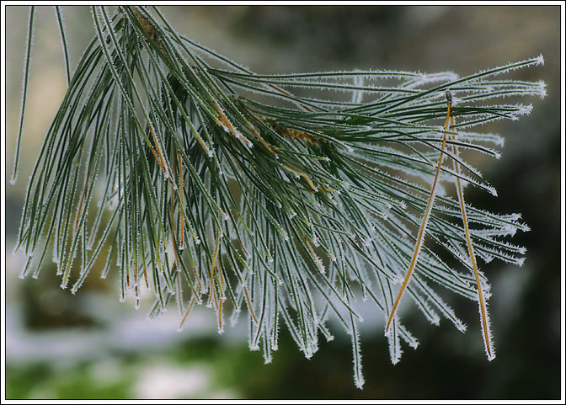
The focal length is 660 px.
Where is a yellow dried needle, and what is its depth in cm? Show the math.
Pixel: (473, 259)
Endpoints: (450, 118), (490, 360)
Size in the image = sqrt((490 - 450)^2 + (360 - 118)^2) = 245 px
Real size ≈ 9.0 cm
Depth = focal length * real size / size in the image = 660 * 9.0 / 245 = 24.2 cm
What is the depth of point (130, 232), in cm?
26.8
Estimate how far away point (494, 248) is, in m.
0.287
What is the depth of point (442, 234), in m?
0.282
